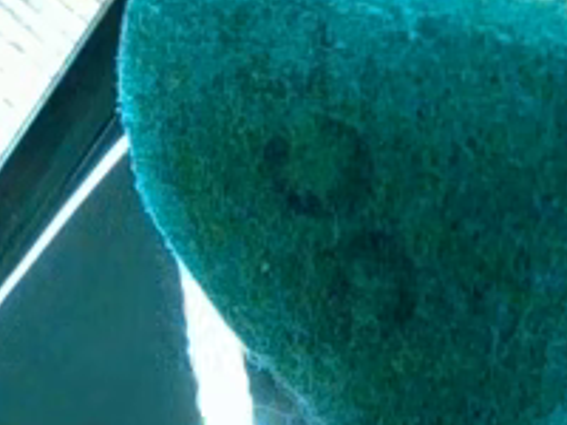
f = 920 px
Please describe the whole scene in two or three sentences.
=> A fuzzy teal-green object with a rounded edge fills most of the view, and it has faint dark ring-like marks on its face. Behind it on the left are dark areas crossed by bright white strips, with a pale patch in the top left corner.
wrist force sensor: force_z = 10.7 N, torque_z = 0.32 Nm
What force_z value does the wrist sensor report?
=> 10.7 N
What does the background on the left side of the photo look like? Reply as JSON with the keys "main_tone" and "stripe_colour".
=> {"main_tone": "dark", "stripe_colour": "white"}
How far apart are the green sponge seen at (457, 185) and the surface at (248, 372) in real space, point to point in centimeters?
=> 19.3
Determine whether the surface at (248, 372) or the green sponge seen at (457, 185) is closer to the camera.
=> green sponge seen at (457, 185)
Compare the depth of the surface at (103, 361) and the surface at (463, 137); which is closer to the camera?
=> surface at (463, 137)
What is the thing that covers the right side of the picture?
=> It is a fuzzy, felt-like teal-green object with a rounded edge, possibly a sponge or scouring pad.
